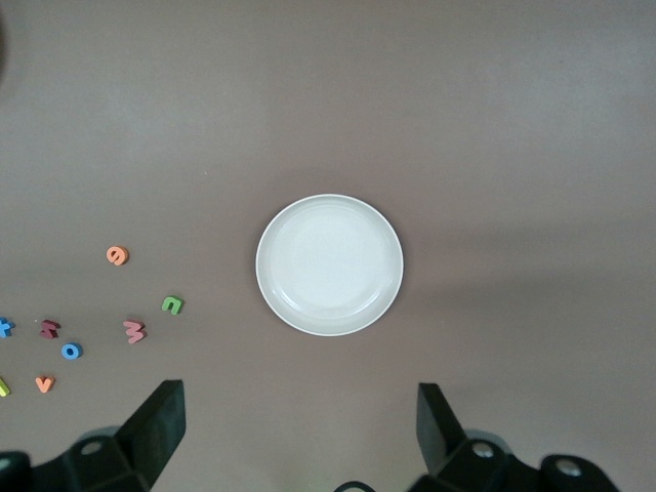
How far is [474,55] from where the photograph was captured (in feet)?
1.642

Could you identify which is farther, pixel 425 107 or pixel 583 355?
pixel 583 355

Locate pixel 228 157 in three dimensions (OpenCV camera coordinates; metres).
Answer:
(-0.137, -0.121, 0.530)

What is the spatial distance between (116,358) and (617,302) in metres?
0.743

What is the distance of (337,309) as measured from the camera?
56.9cm

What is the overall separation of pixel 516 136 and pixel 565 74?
0.096m

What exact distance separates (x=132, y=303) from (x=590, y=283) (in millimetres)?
661

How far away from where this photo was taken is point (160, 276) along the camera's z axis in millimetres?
566

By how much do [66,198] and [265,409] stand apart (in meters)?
0.420

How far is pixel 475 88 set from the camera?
50.9cm

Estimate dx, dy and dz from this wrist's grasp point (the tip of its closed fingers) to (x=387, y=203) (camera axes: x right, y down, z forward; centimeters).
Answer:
(8.9, -12.0, 37.7)

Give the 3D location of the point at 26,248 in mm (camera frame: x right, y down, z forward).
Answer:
(-432, 1, 558)

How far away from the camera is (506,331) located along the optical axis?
57.8 centimetres

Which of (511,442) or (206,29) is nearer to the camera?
(206,29)

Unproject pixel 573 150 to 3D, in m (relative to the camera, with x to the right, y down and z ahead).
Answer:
(0.324, -0.130, 0.524)

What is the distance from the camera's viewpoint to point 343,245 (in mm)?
550

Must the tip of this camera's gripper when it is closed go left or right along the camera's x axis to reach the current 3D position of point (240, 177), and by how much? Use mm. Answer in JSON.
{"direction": "left", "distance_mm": 111}

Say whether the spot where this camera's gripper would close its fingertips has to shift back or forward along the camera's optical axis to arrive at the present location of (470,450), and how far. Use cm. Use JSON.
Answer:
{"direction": "back", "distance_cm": 6.0}

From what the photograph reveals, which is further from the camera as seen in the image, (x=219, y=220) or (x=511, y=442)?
(x=511, y=442)

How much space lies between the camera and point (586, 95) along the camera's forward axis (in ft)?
1.672

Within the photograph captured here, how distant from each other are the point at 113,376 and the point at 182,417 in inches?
21.12

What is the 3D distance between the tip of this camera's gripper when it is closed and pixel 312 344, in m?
0.431

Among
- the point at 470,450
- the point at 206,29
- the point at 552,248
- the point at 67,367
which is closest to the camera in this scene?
the point at 470,450

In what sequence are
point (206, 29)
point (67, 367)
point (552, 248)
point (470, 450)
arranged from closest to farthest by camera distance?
point (470, 450), point (206, 29), point (552, 248), point (67, 367)

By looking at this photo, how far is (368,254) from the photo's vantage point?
1.811ft

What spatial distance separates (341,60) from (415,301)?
1.117 ft

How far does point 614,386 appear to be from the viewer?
59.5cm
